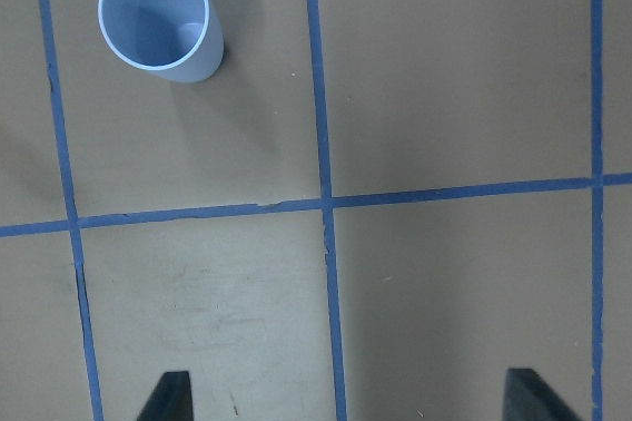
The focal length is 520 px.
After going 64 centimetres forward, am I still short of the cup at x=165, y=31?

no

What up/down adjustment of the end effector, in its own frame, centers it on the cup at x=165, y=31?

up: 16.8 centimetres

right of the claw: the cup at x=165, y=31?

no

